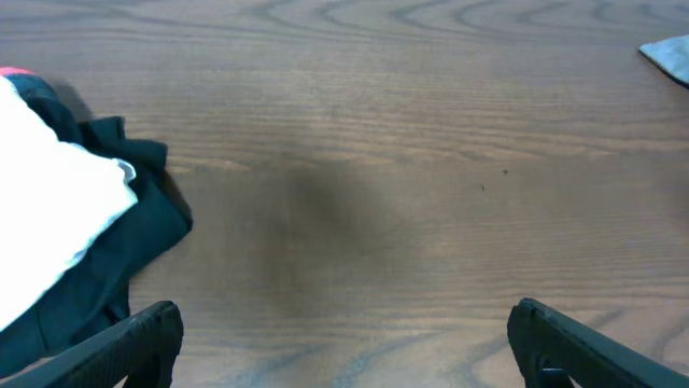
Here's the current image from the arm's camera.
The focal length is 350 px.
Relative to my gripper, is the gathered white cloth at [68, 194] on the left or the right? left
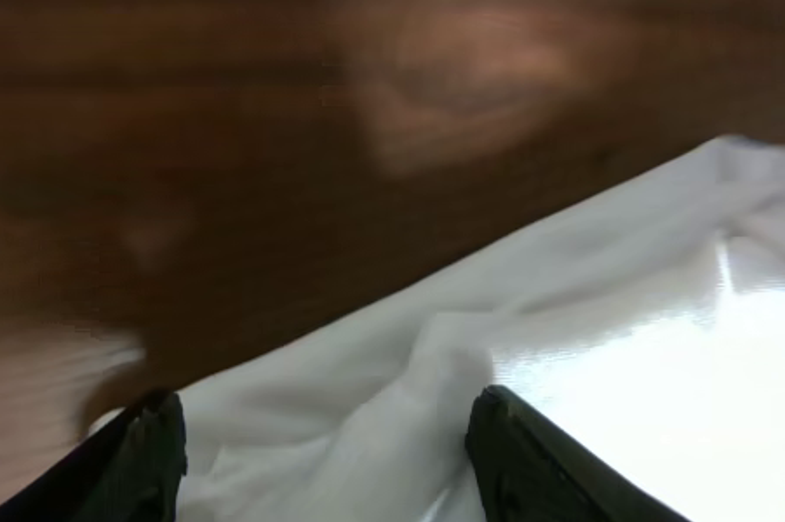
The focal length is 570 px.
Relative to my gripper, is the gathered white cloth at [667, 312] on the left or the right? right
